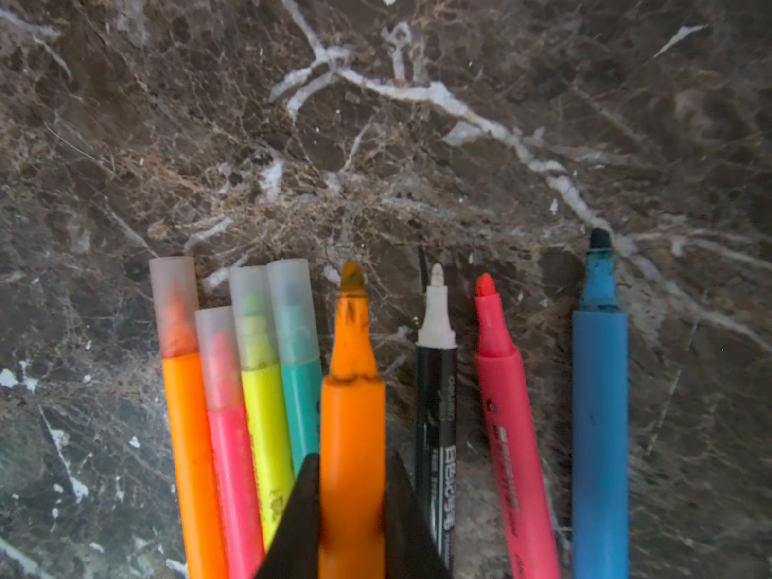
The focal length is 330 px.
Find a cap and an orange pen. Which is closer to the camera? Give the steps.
Cap: pixel (173, 280), depth: about 12.3 cm
Orange pen: pixel (351, 549), depth: about 7.2 cm
Comparison: 7.2 < 12.3
Answer: orange pen
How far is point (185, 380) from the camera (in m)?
0.12
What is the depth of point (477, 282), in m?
0.12
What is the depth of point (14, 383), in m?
0.15
